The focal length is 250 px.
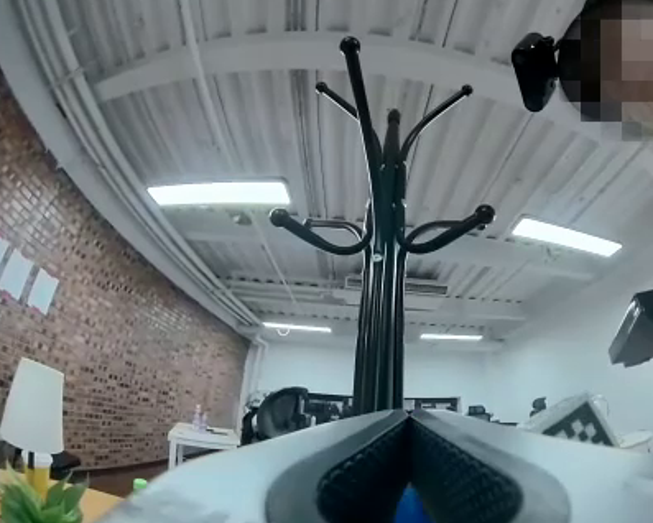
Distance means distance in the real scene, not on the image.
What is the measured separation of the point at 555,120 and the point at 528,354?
12.869 ft

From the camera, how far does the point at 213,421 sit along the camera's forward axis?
4.210 metres

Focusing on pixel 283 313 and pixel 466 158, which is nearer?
pixel 466 158

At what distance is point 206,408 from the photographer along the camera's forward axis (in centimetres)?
407.0

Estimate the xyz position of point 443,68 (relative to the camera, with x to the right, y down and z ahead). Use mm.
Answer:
(556, -1100, 1090)

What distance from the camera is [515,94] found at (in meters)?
1.030

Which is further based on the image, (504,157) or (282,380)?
(282,380)

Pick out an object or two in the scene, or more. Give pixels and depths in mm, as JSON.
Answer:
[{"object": "coat rack", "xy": [384, 268], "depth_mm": 269}]

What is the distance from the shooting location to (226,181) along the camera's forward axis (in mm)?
1706

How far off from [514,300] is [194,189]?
193.55 inches

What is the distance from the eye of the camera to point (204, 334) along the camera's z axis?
13.768ft

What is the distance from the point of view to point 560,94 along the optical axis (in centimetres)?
90.0

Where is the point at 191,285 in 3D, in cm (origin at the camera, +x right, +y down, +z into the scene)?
(-201.8, 31.9, 371.4)

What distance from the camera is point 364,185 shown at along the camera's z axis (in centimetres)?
229.0

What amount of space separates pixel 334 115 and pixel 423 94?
667mm

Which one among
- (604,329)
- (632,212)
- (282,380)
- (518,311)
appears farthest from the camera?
(282,380)

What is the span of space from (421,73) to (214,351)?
497.3 centimetres

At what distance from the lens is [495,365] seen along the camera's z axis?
4033 millimetres
